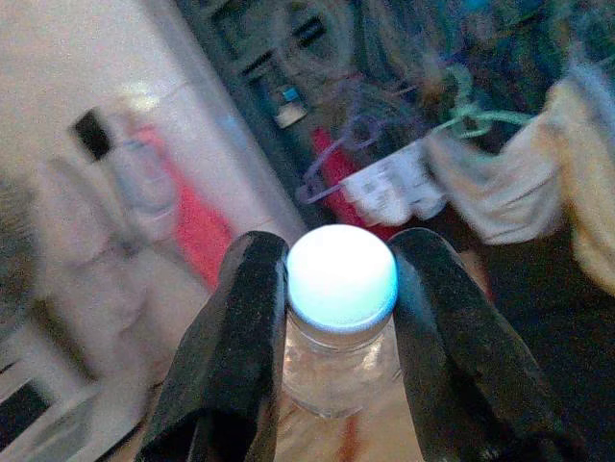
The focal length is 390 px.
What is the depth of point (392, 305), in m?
0.087
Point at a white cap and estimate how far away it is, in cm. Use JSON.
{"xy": [342, 273], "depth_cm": 8.8}
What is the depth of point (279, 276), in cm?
8.1
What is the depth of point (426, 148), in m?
0.594
